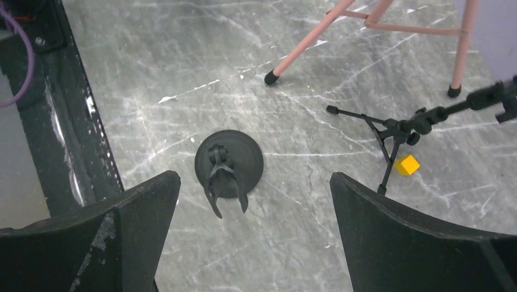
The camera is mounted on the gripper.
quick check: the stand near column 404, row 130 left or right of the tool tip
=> Hmm, right.
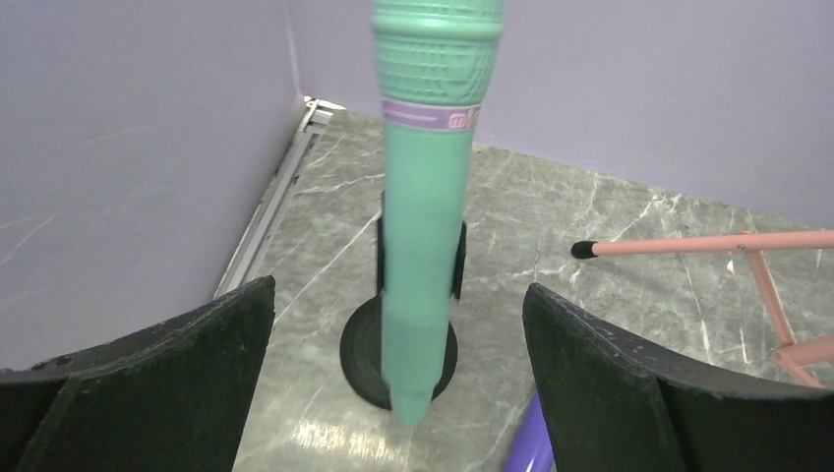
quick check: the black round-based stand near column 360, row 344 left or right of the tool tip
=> Hmm, left.
